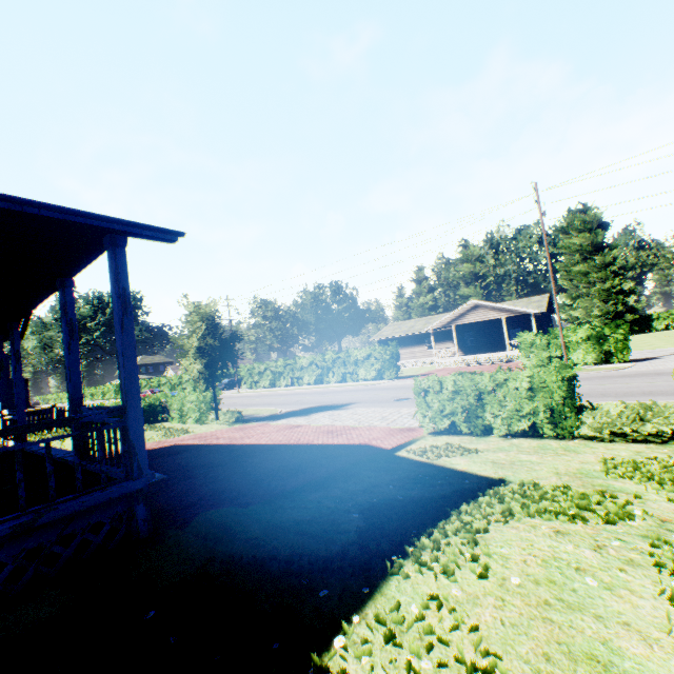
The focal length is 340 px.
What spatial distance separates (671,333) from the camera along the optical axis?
43.7 meters

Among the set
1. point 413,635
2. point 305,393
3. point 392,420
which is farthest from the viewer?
point 305,393

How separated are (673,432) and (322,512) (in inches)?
313

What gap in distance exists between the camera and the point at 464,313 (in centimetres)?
3547

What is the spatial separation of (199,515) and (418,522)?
10.9ft

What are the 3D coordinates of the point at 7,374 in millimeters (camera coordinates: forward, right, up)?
(43750, -42725, -4854)

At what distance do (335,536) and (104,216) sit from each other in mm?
4819

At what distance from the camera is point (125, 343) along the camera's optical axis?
4.70 metres

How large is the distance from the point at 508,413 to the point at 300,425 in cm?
874

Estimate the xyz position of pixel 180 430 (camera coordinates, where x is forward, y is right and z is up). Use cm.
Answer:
(1631, -757, -451)

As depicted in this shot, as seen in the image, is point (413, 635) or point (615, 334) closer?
point (413, 635)

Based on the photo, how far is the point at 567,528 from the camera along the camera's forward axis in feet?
11.7

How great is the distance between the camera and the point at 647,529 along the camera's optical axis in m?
3.63

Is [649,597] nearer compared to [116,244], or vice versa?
[649,597]

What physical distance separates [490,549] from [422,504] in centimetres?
145

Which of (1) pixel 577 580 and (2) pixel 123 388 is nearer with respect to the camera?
(1) pixel 577 580

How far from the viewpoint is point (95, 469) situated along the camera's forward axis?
5609mm

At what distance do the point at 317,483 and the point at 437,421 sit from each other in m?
4.78

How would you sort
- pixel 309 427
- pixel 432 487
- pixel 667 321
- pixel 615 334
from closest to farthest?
pixel 432 487 < pixel 309 427 < pixel 615 334 < pixel 667 321

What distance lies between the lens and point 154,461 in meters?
9.59

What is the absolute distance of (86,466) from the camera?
19.3 ft

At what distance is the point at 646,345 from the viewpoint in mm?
30922

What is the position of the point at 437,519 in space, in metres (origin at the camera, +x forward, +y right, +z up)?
(4.28, 1.28, -2.32)
